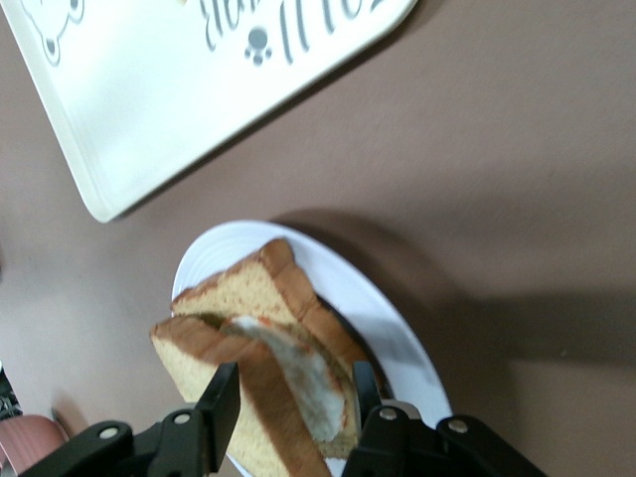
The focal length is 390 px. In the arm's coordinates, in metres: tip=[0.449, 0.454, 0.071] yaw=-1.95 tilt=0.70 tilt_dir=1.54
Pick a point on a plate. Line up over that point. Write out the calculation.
Plate: pixel (397, 348)
Going straight down, the gripper lands at: (352, 333)
Gap right in the image ≈ 0.029 m
Gap up in the image ≈ 0.006 m, ignoring height (the point only appears below the landing spot because of the viewpoint)
Image right, in the arm's axes = (cos(yaw), sin(yaw)) = (cos(-1.95), sin(-1.95)) = (-0.370, -0.929)
Image up, in the arm's axes = (-sin(yaw), cos(yaw)) = (0.929, -0.370)
Move = gap right × image right + gap up × image up = 0.029 × (-0.370, -0.929) + 0.006 × (0.929, -0.370) = (-0.005, -0.029) m
Goal = tip + move = (0.449, 0.454) + (-0.005, -0.029) = (0.444, 0.425) m
Length of the move = √((-0.005)² + (-0.029)²) = 0.029 m
Lined up already (within 0.02 m)? 0.029 ≥ 0.02, so no
